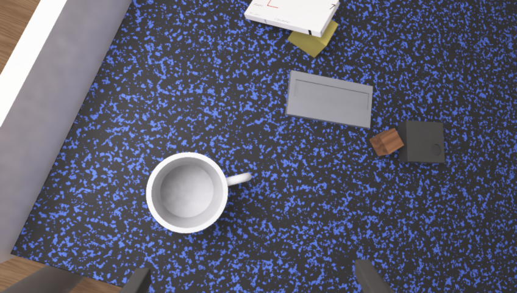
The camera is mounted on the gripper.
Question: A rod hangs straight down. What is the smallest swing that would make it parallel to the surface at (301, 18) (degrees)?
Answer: 57°

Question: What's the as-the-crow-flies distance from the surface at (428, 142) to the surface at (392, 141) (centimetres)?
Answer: 7.4 cm

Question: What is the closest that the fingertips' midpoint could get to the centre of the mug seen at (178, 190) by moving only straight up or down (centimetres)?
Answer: 4.1 cm

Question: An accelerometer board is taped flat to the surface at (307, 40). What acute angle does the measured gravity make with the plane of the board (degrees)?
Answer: 0°

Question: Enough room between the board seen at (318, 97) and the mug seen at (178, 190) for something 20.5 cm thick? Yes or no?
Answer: no

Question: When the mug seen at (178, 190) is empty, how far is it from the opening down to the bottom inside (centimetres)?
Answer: 11.0 cm

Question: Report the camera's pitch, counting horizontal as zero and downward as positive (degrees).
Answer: 76°

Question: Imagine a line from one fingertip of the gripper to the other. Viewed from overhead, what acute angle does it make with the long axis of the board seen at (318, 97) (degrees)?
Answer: 9°

